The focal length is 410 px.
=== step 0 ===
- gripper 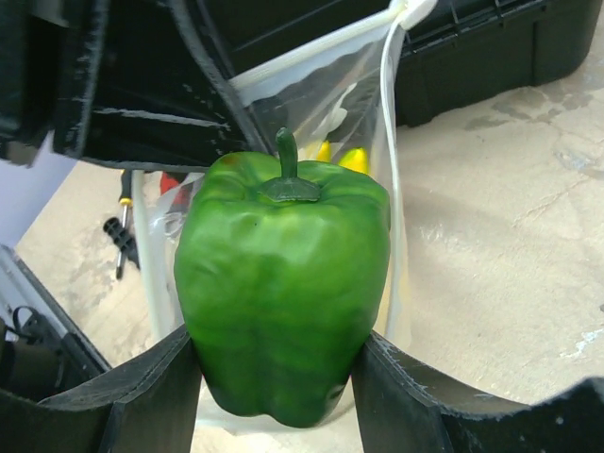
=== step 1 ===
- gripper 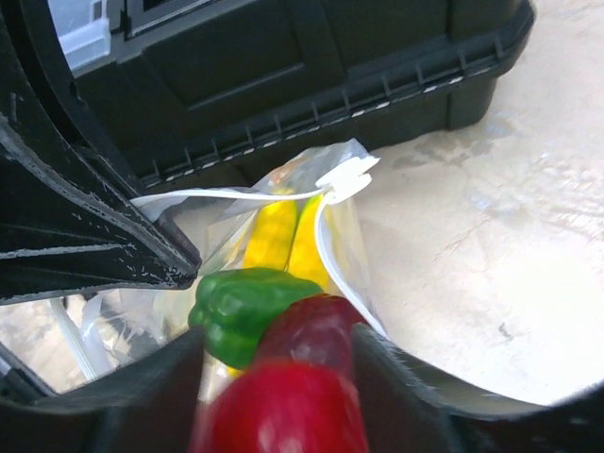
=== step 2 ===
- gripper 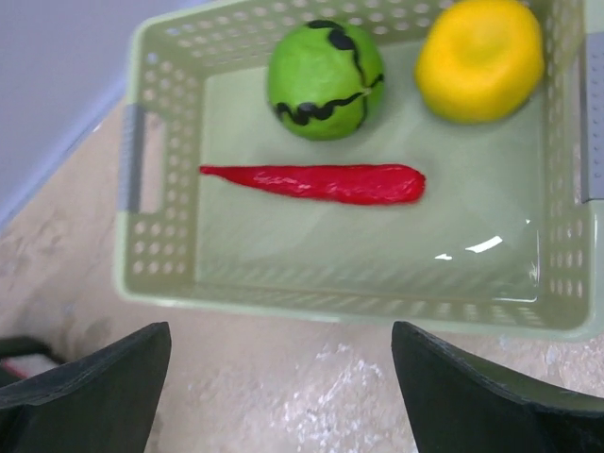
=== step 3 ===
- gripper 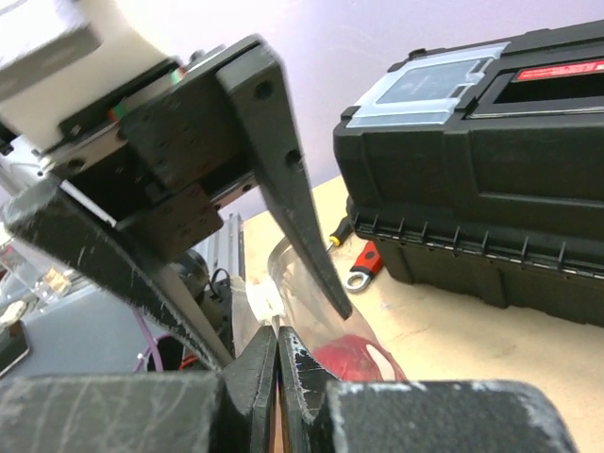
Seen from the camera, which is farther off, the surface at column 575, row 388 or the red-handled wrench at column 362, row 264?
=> The red-handled wrench at column 362, row 264.
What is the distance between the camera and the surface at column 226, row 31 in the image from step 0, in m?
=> Around 0.284 m.
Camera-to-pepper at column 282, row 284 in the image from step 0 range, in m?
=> Around 0.101 m.
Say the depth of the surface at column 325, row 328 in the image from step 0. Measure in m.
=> Around 0.106 m.
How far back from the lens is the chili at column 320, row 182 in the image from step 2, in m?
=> Around 0.301 m.
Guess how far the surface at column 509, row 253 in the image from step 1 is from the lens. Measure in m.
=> Around 0.352 m.
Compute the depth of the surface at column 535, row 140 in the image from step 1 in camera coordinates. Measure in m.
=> Around 0.383 m.
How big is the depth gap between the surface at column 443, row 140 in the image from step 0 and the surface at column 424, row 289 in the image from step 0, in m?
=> Around 0.051 m.
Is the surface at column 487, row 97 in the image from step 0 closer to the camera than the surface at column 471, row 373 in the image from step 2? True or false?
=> False.
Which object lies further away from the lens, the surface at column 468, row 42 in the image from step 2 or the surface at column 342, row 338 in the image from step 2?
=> The surface at column 342, row 338 in the image from step 2.
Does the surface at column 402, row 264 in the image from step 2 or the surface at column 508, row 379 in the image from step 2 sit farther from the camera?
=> The surface at column 402, row 264 in the image from step 2.
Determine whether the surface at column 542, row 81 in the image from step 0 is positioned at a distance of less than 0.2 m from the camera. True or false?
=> False.
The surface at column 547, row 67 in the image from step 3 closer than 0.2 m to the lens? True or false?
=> False.
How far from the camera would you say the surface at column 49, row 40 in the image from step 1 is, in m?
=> Around 0.112 m.
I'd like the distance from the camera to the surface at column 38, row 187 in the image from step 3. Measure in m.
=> Around 0.134 m.
